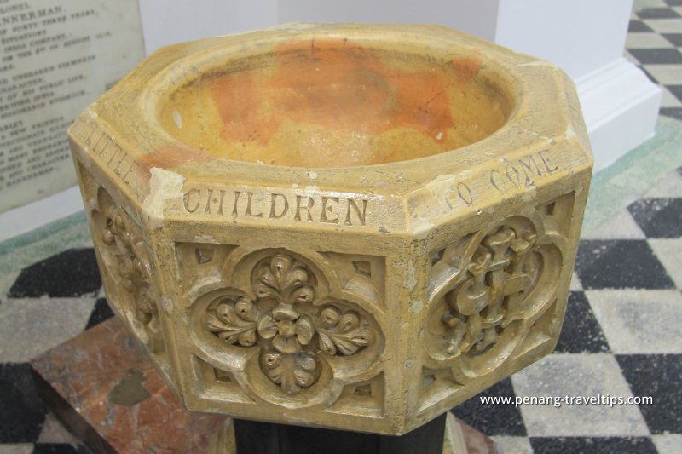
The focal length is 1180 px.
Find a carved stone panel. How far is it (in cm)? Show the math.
Pixel: (494, 296)
Opposite edges: (428, 400), (568, 194)
Size in pixels = sqrt((568 - 428)^2 + (400 - 194)^2) = 249 px
Actual size: about 31.6 cm
Depth = focal length * actual size / size in pixels = 1180 * 31.6 / 249 = 149.8 cm
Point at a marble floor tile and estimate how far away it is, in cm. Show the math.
Pixel: (575, 386)
Opposite edges: (511, 381), (641, 415)
Size in pixels = sqrt((641 - 511)^2 + (415 - 381)^2) = 134 px
Actual size: about 24.4 cm
Depth = focal length * actual size / size in pixels = 1180 * 24.4 / 134 = 214.9 cm
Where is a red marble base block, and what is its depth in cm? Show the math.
Pixel: (117, 397)
Opposite edges: (43, 354), (207, 450)
Size in pixels = sqrt((207 - 43)^2 + (450 - 354)^2) = 190 px
Actual size: about 31.8 cm
Depth = focal length * actual size / size in pixels = 1180 * 31.8 / 190 = 197.5 cm
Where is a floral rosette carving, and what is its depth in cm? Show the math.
Pixel: (288, 324)
Opposite edges: (213, 301), (365, 347)
Size in pixels = sqrt((365 - 213)^2 + (347 - 301)^2) = 159 px
Actual size: about 19.3 cm
Depth = focal length * actual size / size in pixels = 1180 * 19.3 / 159 = 143.2 cm
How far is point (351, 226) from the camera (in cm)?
134.8
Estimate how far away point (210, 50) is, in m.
1.769
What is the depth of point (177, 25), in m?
2.728
